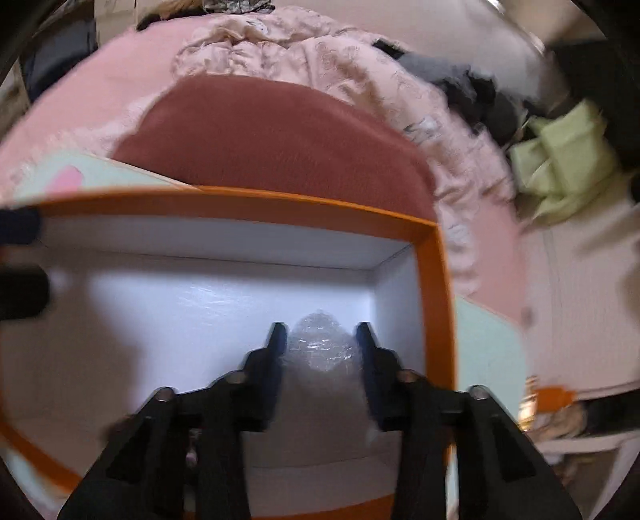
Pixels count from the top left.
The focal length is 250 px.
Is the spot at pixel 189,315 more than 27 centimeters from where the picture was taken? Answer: no
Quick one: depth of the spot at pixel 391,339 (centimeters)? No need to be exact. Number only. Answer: 13
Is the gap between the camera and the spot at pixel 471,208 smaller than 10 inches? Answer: no
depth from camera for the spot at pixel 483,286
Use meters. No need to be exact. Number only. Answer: 0.47
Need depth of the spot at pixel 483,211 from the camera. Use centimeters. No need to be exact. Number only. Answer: 57
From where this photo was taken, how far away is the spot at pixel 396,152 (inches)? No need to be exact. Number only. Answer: 7
